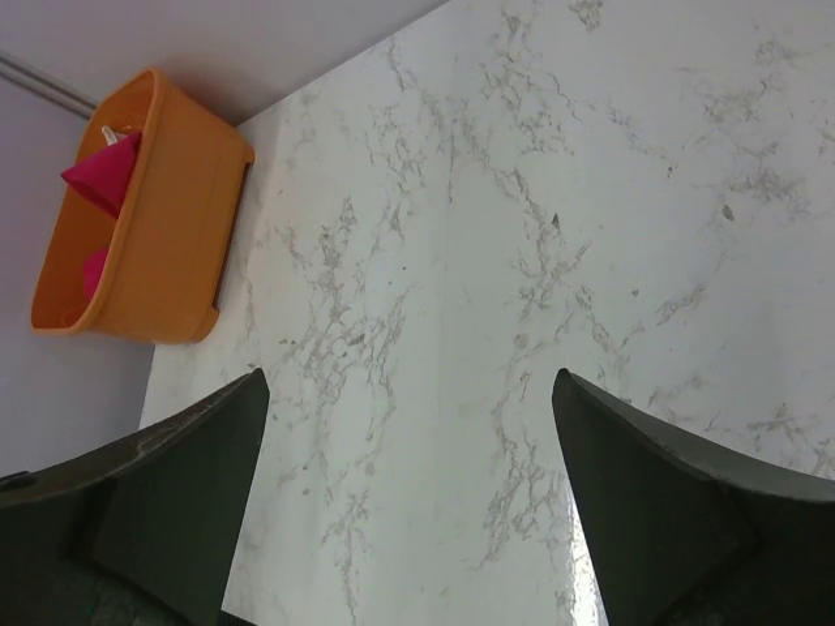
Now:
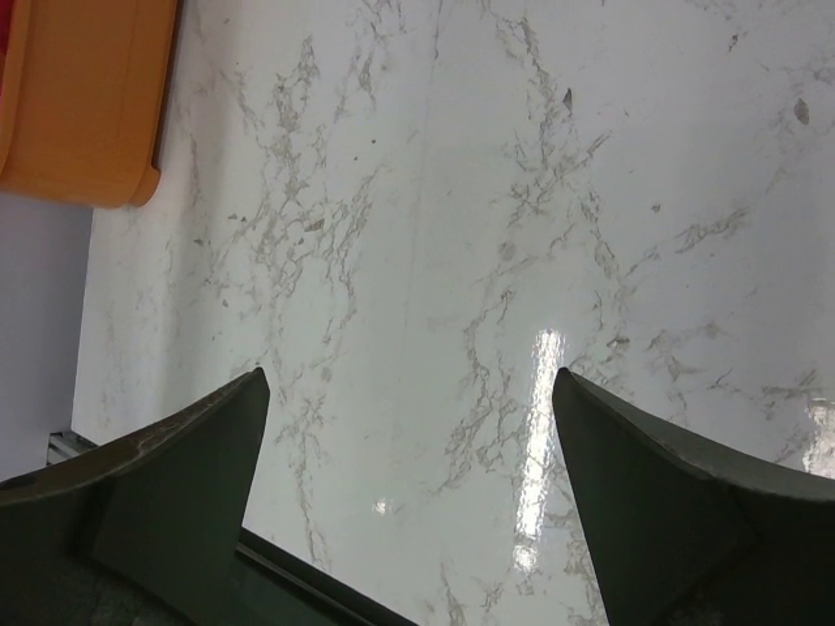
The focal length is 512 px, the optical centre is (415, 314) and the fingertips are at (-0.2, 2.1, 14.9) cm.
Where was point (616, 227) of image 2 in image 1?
[606, 311]
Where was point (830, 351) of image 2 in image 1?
[793, 386]
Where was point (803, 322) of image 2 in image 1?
[766, 366]
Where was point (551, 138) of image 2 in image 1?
[546, 251]
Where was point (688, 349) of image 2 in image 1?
[680, 401]
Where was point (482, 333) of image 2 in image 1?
[507, 412]
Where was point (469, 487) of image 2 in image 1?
[508, 557]
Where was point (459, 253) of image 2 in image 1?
[482, 348]
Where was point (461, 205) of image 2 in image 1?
[479, 309]
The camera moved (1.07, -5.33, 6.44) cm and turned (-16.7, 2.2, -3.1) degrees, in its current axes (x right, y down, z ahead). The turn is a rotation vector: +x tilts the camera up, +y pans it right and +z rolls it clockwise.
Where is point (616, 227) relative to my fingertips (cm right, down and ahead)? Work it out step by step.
Match in image 1: (606, 311)
Lens distortion: small
Without the rotation = (606, 311) rotated by (16.7, -2.2, 3.1) degrees = (595, 169)
Disparity in y = 169 − 227 = -58 px
Pixels from centre = 169 − 314 = -145 px
Depth = (focal length × move down − pixels from centre × move ahead) / disparity = (512 × (-5.33) − (-145) × 6.44) / (-58) = (-2728.96 − (-933.8)) / (-58) = -1795.16 / (-58) = 31.0 cm
Right of the camera = (x − centre x) × depth / focal length = (616 − 415) × 31.0 / 512 = 12.2 cm
Down from the camera = (y − centre y) × depth / focal length = (227 − 314) × 31.0 / 512 = -5.3 cm
Offset = (right, down, depth) − fingertips = (12.2, -5.3, 31.0) − (-0.2, 2.1, 14.9) = (12.4, -7.4, 16.1) cm
Would closing now pinch that exact spot? no
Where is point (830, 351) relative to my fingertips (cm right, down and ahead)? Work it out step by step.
Match in image 1: (793, 386)
Lens distortion: small
Without the rotation = (793, 386) rotated by (16.7, -2.2, 3.1) degrees = (762, 255)
Disparity in y = 255 − 351 = -96 px
Pixels from centre = 255 − 314 = -59 px
Depth = (focal length × move down − pixels from centre × move ahead) / disparity = (512 × (-5.33) − (-59) × 6.44) / (-96) = (-2728.96 − (-379.96)) / (-96) = -2349 / (-96) = 24.5 cm
Right of the camera ≈ 20.2 cm
Down from the camera ≈ 1.8 cm
Offset = (right, down, depth) − fingertips = (20.2, 1.8, 24.5) − (-0.2, 2.1, 14.9) = (20.4, -0.3, 9.6) cm
Would closing now pinch that exact spot? no
